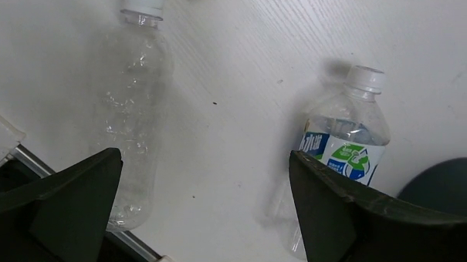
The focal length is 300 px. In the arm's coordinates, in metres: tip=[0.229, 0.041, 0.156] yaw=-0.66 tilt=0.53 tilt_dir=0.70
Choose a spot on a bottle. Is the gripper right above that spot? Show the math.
Bottle: at (135, 65)
Where the gripper would land: (190, 84)
Gap right in the image ≈ -0.050 m
Gap up in the image ≈ 0.018 m
Image right, in the arm's axes = (cos(yaw), sin(yaw)) = (cos(-0.66), sin(-0.66)) = (0.790, -0.613)
Image up, in the arm's axes = (-sin(yaw), cos(yaw)) = (0.613, 0.790)
Move = gap right × image right + gap up × image up = -0.050 × (0.790, -0.613) + 0.018 × (0.613, 0.790) = (-0.028, 0.045) m
Target = tip + move = (0.229, 0.041) + (-0.028, 0.045) = (0.201, 0.086) m
Distance to move = √((-0.028)² + 0.045²) = 0.053 m
Lined up (within 0.02 m)? 0.053 ≥ 0.02, so no
